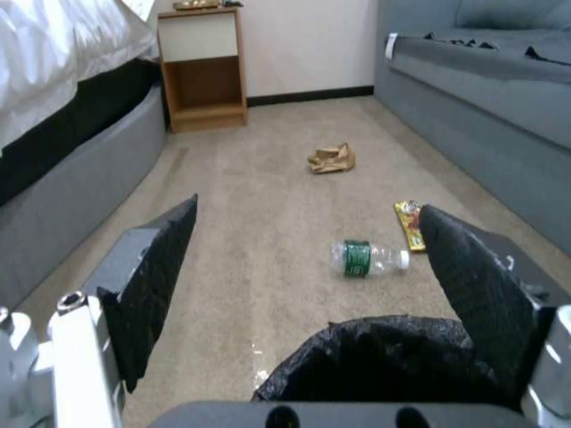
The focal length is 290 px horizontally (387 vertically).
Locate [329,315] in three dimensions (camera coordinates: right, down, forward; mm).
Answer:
(88, 159, 603)

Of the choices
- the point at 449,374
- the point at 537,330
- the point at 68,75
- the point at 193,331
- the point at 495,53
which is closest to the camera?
the point at 537,330

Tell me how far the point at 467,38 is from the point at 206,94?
1.370m

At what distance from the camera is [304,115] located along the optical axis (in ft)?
5.462

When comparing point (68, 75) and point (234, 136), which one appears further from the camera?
point (234, 136)

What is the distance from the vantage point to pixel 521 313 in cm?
7.5

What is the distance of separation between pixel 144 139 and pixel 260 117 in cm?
69.5

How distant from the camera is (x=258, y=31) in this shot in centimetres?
172.1

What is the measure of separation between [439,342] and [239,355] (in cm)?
41.3

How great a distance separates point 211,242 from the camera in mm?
811

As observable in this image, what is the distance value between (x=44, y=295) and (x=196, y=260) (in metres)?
0.356

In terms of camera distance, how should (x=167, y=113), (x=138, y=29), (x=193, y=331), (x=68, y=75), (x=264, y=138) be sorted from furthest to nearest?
(x=167, y=113) → (x=264, y=138) → (x=138, y=29) → (x=68, y=75) → (x=193, y=331)

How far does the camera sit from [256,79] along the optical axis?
1.813 metres

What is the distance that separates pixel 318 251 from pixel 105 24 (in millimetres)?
879

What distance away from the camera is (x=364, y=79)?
188.2 cm

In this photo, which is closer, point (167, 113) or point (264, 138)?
point (264, 138)

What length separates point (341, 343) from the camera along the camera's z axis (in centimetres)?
20.5

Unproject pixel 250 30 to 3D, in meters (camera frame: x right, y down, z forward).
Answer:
(-0.215, -0.814, 1.714)

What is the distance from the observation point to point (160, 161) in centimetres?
126.4

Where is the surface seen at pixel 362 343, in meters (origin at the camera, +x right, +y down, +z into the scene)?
(0.054, 0.070, 0.207)

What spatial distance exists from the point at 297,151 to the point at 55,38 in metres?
0.842

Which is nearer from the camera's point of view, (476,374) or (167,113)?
(476,374)

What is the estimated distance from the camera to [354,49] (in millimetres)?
1810
